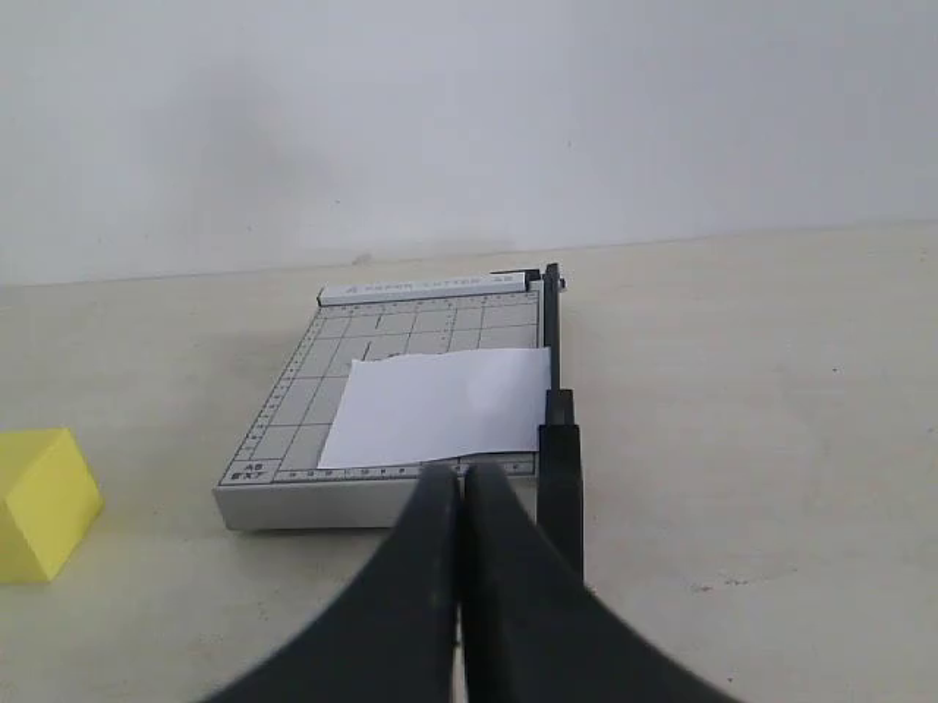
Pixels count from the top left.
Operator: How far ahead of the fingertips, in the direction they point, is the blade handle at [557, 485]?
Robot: Roughly 17.0 centimetres.
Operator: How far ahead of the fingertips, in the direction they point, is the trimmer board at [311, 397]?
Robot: Roughly 31.2 centimetres.
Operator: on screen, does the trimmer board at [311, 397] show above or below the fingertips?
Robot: Above.
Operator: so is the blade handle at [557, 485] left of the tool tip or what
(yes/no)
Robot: No.
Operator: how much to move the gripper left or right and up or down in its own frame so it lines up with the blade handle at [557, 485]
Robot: 4.3 centimetres to the right and 10.3 centimetres down.
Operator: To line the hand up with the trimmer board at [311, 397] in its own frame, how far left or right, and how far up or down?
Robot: 9.1 centimetres to the left and 13.0 centimetres down.
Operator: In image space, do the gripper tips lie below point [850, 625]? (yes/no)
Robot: No.
